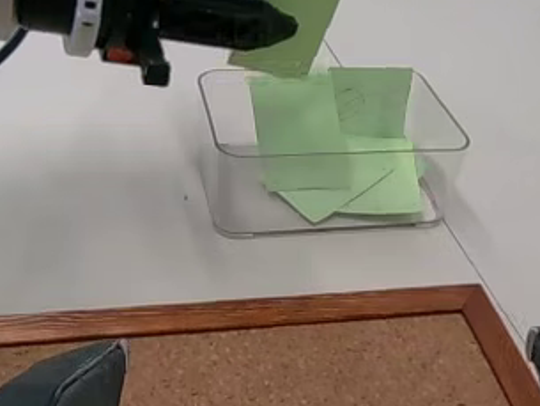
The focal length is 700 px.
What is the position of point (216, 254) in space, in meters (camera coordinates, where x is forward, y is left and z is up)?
(0.375, 0.028, -0.028)

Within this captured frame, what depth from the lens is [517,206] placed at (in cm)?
44.4

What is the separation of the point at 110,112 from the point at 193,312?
7.72 inches

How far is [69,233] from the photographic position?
0.374 m

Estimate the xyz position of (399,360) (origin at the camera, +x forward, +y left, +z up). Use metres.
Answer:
(0.321, -0.061, -0.074)

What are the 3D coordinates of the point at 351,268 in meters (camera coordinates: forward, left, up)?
(0.378, -0.044, -0.036)

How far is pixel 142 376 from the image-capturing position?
29.8cm

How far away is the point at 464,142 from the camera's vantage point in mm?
403

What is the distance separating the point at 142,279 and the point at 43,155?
0.125 metres

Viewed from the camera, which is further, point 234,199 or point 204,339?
point 234,199

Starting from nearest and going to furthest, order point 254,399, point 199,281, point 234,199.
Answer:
1. point 254,399
2. point 199,281
3. point 234,199

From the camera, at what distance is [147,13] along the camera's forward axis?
336mm

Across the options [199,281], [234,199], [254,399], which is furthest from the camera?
[234,199]

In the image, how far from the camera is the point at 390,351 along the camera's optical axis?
32.5 centimetres

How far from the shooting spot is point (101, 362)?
0.276ft

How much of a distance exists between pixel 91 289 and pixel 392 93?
229 mm

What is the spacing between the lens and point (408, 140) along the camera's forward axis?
0.455 metres

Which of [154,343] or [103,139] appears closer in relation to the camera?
[154,343]

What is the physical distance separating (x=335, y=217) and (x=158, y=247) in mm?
108

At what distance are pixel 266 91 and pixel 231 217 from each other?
82 mm

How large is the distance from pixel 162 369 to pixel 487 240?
21.5 centimetres

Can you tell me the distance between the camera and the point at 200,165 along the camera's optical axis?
1.435ft
